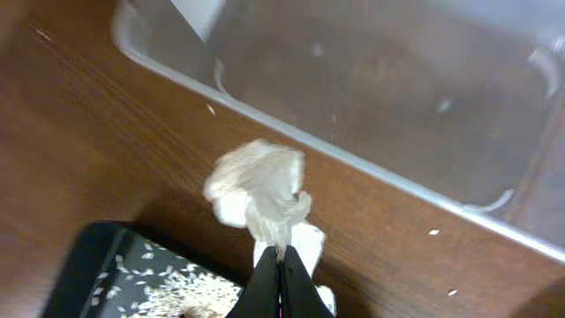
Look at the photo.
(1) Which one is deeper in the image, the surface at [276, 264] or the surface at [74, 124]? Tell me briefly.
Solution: That would be the surface at [74, 124].
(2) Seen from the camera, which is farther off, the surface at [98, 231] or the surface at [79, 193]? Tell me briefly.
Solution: The surface at [79, 193].
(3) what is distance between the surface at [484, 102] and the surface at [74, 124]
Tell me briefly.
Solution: Close to 36.9 centimetres.
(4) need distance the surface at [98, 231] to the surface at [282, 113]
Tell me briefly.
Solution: Around 17.8 centimetres, point to point.
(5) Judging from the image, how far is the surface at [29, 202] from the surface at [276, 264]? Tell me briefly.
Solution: Close to 30.1 centimetres.
